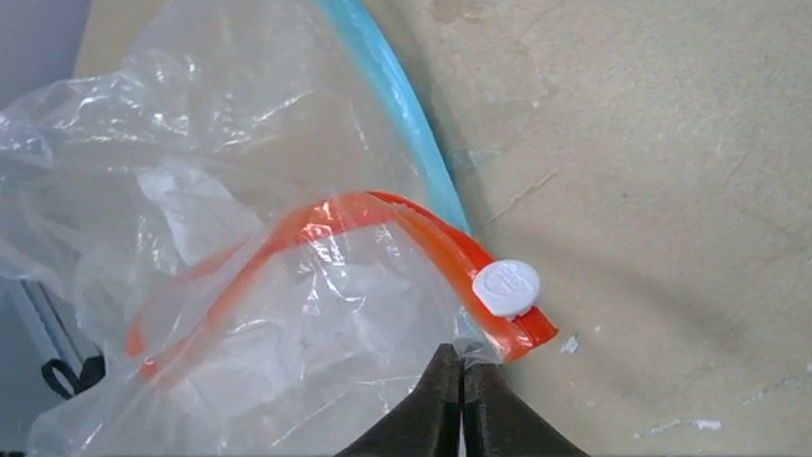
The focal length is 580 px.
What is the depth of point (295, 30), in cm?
24.7
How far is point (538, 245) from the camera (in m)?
0.220
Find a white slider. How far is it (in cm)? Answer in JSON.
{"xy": [507, 286], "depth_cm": 13.0}
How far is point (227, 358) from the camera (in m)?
0.252
